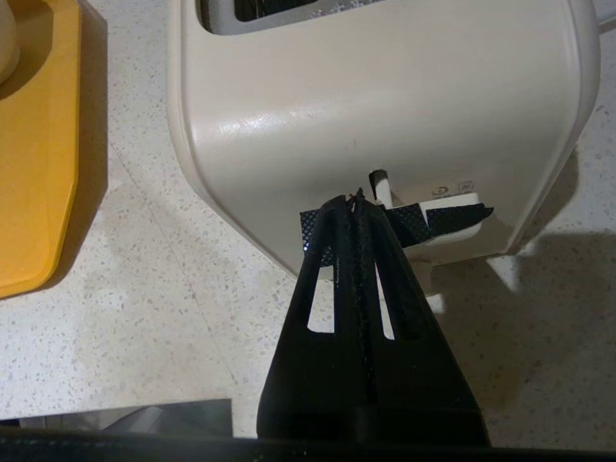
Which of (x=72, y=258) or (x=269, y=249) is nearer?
(x=269, y=249)

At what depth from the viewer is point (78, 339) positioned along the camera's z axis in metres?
0.304

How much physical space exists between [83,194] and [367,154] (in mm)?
299

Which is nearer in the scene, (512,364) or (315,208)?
(315,208)

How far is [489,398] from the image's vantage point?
231 mm

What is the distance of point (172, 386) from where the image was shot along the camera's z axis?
0.912ft

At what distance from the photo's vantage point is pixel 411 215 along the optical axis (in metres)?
0.129

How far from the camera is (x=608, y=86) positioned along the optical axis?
259 millimetres

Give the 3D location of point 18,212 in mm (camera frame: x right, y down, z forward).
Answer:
(-245, -16, 347)

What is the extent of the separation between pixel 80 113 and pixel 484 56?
36.1 cm

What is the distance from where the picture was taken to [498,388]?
9.09 inches

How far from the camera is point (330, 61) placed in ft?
0.369

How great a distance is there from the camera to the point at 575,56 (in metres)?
0.097

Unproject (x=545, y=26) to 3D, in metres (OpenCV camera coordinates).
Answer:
(0.058, -0.050, 0.100)

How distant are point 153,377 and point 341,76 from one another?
25.1 centimetres

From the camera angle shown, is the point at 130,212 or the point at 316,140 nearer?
the point at 316,140

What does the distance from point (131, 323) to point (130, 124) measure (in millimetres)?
165
